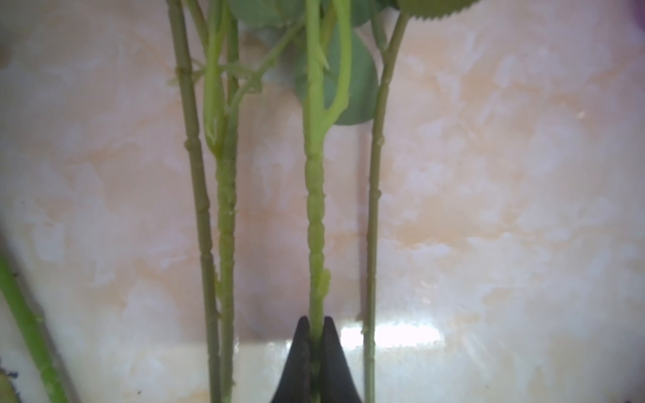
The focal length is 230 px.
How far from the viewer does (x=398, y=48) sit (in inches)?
3.61

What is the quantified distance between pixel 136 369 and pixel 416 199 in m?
0.145

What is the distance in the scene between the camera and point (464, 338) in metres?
0.104

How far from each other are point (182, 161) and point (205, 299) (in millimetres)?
57

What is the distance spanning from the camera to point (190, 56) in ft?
0.297

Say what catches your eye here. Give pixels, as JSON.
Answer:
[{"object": "single knobbly green stem", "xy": [315, 209]}]

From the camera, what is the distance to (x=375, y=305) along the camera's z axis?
102 millimetres

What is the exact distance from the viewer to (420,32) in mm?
91

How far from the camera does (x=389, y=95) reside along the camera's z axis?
94 millimetres

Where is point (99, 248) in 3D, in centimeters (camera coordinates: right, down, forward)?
(-9.3, 1.9, 9.8)

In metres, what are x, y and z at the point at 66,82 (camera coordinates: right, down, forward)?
(-0.100, -0.045, 0.091)

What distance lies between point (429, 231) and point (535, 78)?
7.3 centimetres

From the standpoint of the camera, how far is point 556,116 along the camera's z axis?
0.313 ft

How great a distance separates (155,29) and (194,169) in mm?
53

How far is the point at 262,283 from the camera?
0.328 feet
